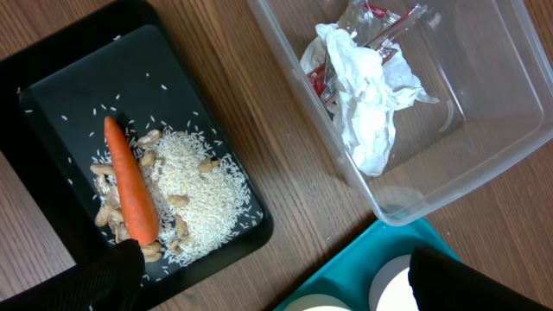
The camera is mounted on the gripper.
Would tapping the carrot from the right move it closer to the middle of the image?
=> no
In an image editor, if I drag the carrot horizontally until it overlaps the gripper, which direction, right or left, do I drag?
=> right
